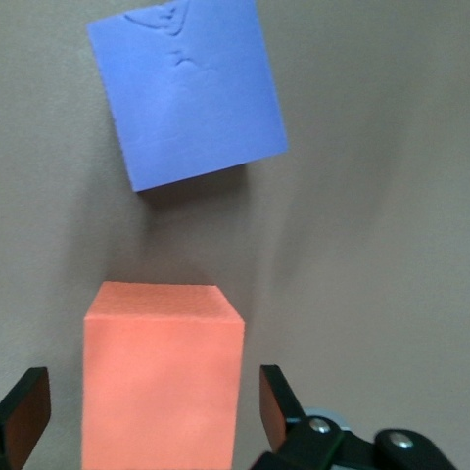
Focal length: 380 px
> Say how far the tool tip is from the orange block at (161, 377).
0.8 in
